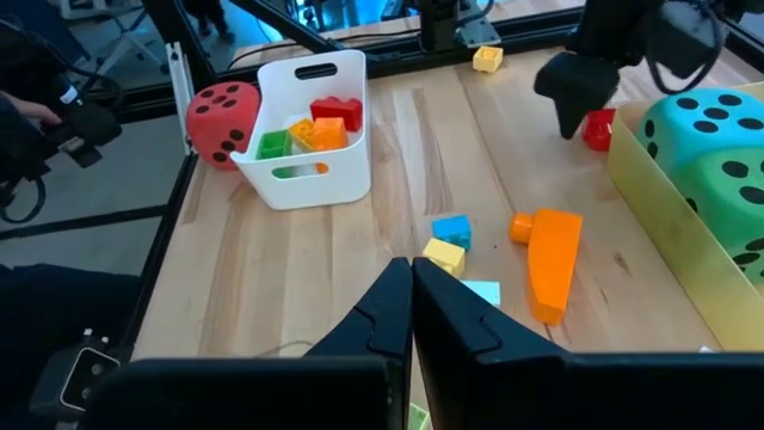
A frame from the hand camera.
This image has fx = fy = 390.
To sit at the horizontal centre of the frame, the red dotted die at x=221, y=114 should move right.
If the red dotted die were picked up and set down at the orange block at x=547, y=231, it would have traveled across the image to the right.
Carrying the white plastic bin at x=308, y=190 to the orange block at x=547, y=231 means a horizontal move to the right in the frame.
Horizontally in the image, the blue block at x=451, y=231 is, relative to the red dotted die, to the right.
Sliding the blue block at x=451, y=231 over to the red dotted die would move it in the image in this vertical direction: up.
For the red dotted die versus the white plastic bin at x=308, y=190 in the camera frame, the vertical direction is up.
